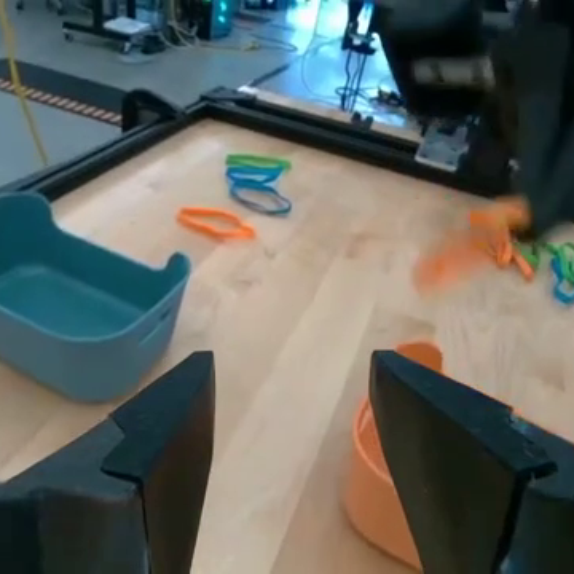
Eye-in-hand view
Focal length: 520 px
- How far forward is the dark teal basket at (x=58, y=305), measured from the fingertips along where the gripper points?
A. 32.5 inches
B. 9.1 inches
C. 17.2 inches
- B. 9.1 inches
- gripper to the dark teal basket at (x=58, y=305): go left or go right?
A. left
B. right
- A. left
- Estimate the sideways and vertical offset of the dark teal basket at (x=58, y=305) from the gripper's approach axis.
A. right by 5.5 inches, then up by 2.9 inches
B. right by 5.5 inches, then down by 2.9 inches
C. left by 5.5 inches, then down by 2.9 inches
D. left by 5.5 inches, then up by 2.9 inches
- C. left by 5.5 inches, then down by 2.9 inches
